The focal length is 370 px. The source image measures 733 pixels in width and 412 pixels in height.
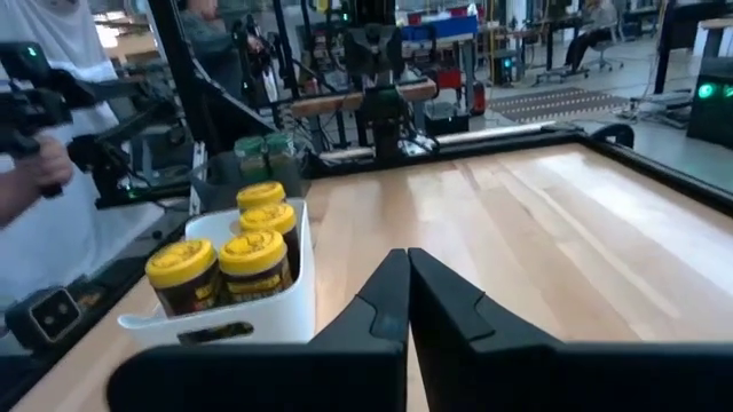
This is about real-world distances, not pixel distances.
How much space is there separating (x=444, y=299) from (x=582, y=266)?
0.35 m

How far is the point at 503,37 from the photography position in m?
4.24

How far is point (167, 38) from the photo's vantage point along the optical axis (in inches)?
26.34

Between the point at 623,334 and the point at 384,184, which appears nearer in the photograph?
the point at 623,334

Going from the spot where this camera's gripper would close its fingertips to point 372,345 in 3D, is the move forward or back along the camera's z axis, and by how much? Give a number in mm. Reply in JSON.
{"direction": "back", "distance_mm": 52}

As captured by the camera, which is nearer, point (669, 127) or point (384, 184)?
point (384, 184)

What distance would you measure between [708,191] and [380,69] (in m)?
0.43

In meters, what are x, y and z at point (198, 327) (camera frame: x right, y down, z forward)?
(-0.122, 0.091, 0.274)

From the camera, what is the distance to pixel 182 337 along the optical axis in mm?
279

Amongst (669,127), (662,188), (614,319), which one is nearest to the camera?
(614,319)

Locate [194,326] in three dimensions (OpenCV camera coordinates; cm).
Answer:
(-12.5, 9.0, 27.2)

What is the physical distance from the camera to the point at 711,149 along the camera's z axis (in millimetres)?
2651

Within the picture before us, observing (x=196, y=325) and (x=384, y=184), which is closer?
(x=196, y=325)

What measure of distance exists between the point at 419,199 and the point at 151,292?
1.227 ft

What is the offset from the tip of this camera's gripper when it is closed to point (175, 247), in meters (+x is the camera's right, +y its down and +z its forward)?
(-0.159, 0.015, 0.183)

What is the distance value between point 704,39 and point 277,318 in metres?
4.40

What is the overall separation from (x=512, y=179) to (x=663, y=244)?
0.780 ft

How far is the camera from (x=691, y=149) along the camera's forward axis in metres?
2.70

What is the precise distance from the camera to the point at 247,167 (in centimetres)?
61.8

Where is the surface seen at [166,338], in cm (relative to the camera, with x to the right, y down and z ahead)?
(-14.7, 9.9, 27.5)

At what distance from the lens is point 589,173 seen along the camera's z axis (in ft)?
1.86

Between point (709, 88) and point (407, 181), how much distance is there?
3311mm

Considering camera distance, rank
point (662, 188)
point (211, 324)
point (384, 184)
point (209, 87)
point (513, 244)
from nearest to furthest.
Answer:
point (211, 324) → point (513, 244) → point (662, 188) → point (384, 184) → point (209, 87)

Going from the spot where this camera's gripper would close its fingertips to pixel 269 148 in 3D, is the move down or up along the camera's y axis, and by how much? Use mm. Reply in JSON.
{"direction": "up", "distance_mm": 114}

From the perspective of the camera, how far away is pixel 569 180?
55.2 cm

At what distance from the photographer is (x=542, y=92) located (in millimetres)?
4297

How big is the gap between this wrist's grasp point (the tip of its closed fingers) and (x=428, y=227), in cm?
38.1
